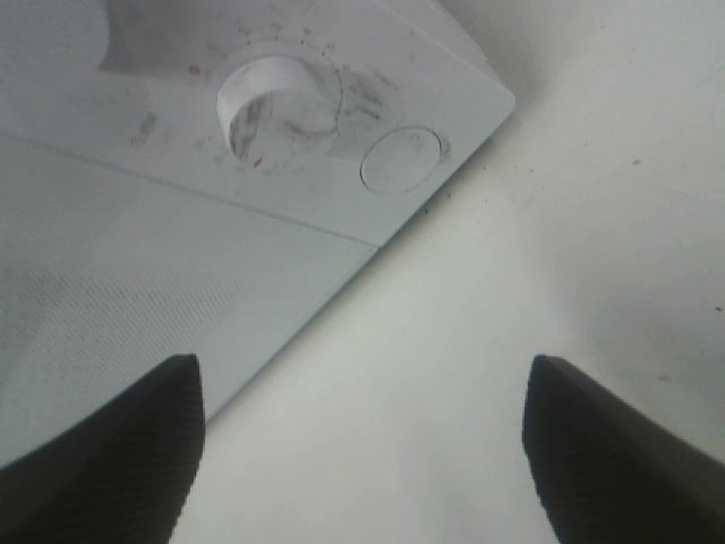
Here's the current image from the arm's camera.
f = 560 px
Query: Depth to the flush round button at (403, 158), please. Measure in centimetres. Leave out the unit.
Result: 23
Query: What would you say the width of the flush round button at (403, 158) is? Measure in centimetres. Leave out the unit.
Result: 3
